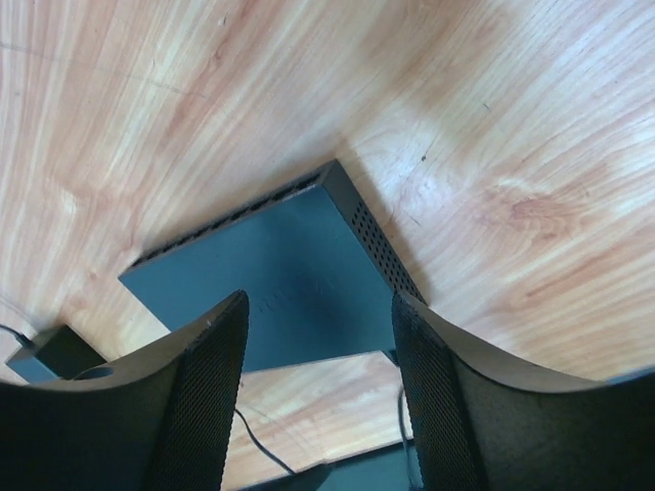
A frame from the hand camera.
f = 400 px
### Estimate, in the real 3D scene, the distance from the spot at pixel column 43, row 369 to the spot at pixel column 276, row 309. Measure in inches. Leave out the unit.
10

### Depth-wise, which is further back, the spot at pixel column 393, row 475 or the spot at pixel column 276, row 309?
spot at pixel column 393, row 475

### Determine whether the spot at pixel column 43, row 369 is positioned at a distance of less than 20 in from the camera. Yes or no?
Yes

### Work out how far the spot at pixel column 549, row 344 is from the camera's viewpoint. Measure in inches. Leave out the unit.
8

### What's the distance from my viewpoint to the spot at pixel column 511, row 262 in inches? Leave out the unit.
7

